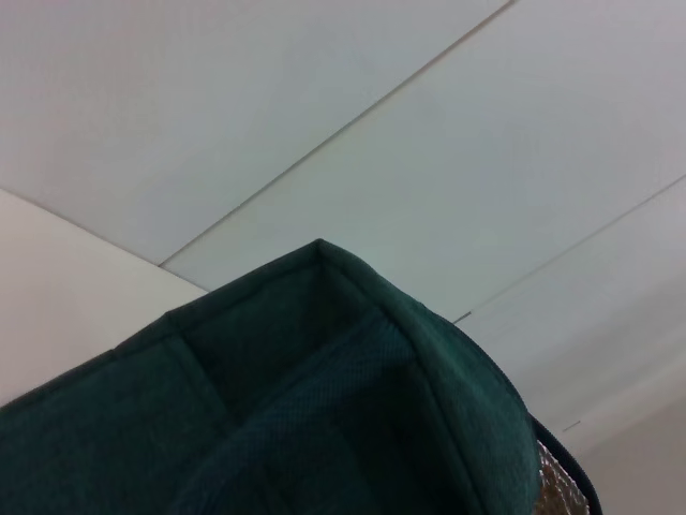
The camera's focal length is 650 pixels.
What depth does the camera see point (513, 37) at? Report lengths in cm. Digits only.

45.1

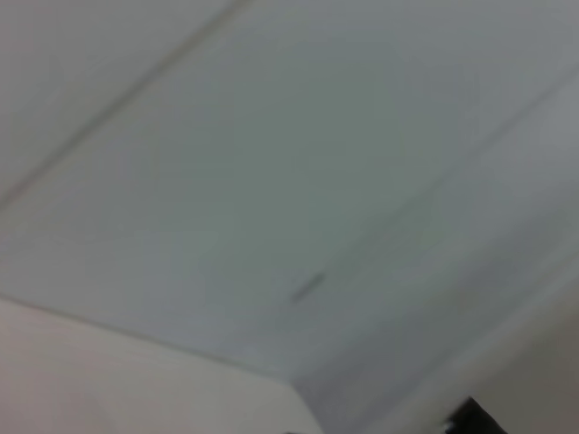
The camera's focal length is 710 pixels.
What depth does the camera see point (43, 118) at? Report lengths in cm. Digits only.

38.9

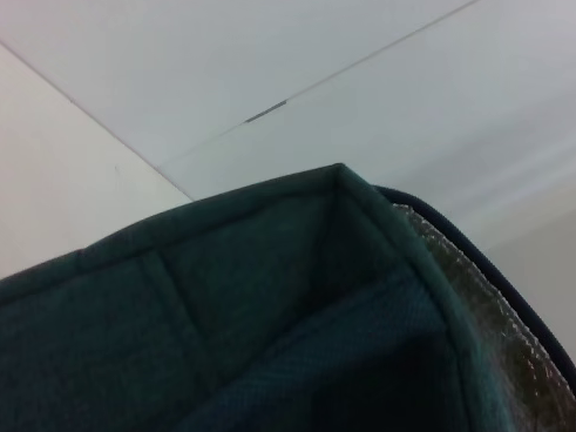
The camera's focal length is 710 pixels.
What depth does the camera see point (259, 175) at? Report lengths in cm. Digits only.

80.7

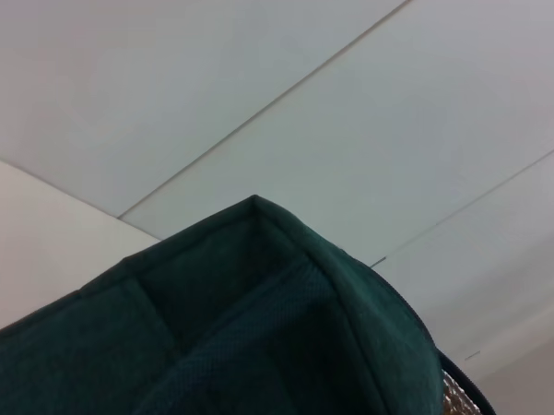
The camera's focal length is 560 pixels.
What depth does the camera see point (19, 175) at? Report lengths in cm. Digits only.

41.4

